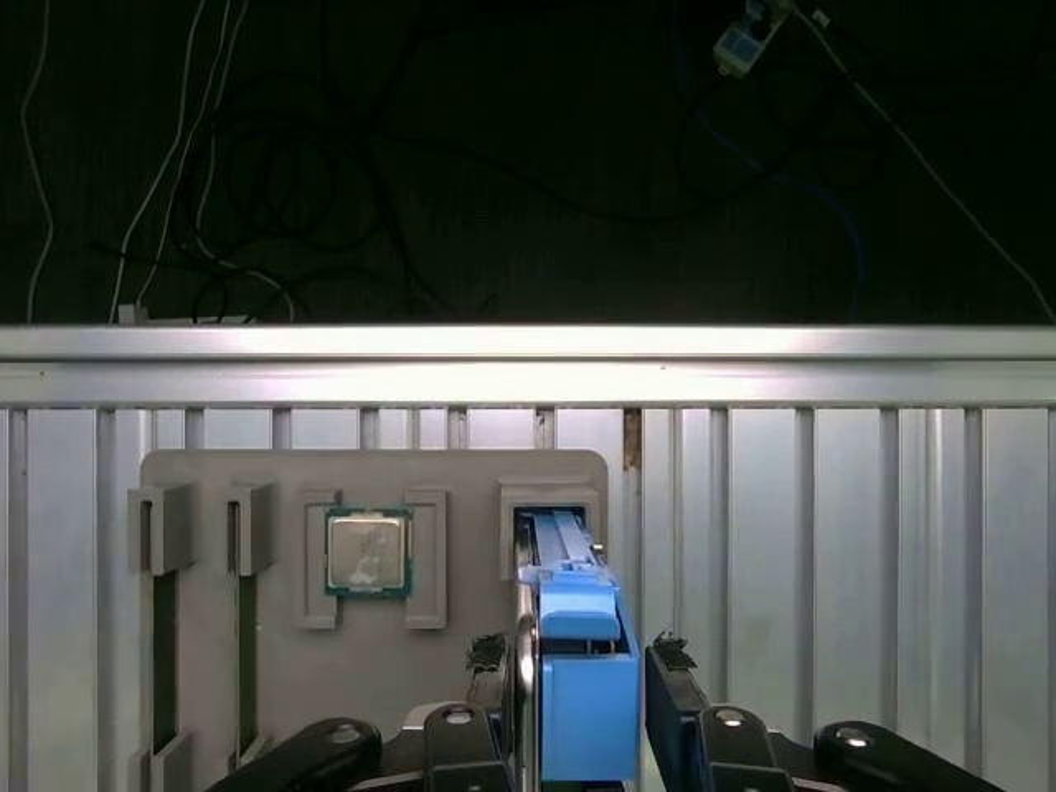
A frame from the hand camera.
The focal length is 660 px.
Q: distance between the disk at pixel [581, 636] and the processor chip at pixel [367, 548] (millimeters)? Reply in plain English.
Roughly 161 mm in a straight line.
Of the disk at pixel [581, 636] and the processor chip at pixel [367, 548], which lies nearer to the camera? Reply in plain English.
The disk is the nearer one.
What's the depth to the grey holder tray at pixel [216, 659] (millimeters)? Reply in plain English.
Depth: 285 mm.
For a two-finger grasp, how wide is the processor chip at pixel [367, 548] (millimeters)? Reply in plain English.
Roughly 36 mm.
